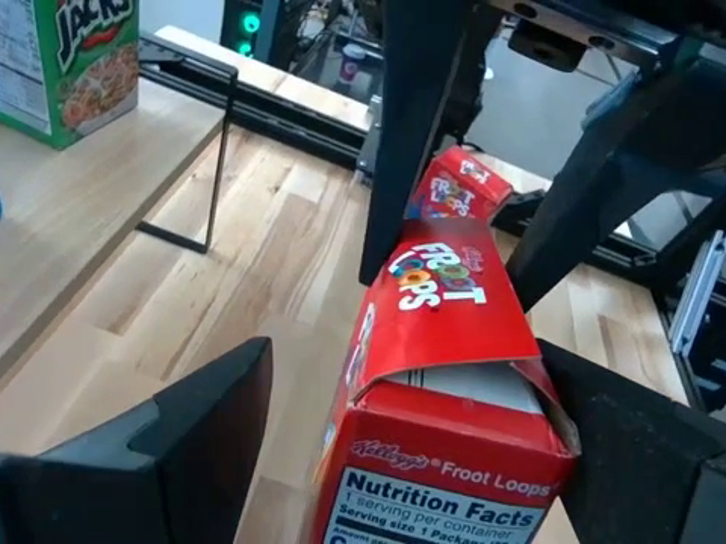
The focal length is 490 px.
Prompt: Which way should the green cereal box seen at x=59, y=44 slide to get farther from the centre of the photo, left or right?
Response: Left.

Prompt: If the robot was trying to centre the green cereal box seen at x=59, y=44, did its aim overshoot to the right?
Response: Yes.

